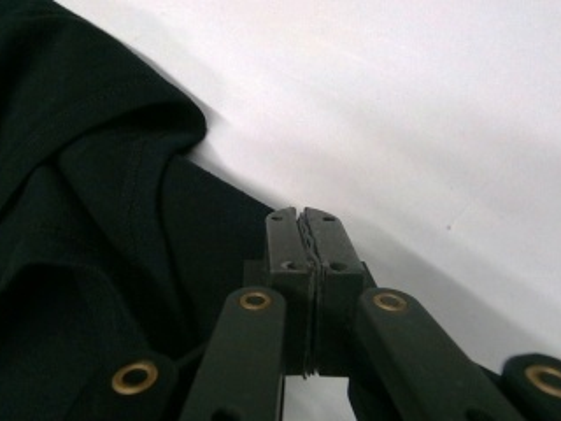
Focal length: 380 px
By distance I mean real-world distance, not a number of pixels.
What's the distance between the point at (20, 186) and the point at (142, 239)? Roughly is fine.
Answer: 6 centimetres
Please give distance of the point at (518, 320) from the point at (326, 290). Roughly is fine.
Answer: 7 centimetres
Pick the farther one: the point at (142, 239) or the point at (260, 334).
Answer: the point at (142, 239)
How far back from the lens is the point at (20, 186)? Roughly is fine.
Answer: 14 centimetres
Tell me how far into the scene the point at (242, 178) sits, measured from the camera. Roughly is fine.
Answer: 16 centimetres
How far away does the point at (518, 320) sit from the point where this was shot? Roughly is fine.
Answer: 12 centimetres
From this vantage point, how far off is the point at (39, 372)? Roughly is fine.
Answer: 12 centimetres
